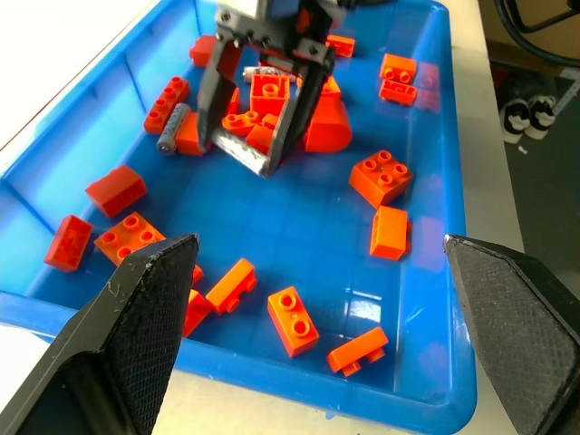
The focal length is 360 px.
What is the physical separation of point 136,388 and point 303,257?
15.8 cm

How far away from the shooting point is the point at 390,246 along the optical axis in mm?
210

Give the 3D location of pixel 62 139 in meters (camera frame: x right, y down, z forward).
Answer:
(-0.126, -0.045, 0.194)

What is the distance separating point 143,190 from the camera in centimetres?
23.0

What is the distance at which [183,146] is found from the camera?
0.822 feet

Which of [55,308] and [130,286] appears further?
[55,308]

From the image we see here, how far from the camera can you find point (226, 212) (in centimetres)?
23.1

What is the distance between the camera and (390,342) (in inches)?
7.50

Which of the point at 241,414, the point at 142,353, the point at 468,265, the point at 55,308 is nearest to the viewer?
the point at 142,353

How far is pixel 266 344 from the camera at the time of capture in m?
0.184

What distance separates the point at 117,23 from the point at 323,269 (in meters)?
0.321

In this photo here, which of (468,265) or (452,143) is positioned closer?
(468,265)

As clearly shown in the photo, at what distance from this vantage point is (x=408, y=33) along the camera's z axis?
0.332m

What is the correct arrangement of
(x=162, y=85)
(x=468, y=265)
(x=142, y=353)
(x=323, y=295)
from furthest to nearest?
(x=162, y=85) → (x=323, y=295) → (x=468, y=265) → (x=142, y=353)

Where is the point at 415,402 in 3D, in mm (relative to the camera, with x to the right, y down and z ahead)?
(46, 67, 128)

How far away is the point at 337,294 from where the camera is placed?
0.205 m

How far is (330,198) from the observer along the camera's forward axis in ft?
0.797

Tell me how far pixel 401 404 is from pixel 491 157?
23.5 centimetres

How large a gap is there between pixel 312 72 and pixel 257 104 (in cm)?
7.1

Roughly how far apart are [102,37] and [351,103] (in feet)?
0.781

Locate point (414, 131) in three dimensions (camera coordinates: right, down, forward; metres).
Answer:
(0.098, -0.069, 0.278)

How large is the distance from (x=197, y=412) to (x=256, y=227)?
0.108 metres

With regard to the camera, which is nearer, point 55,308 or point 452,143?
point 55,308
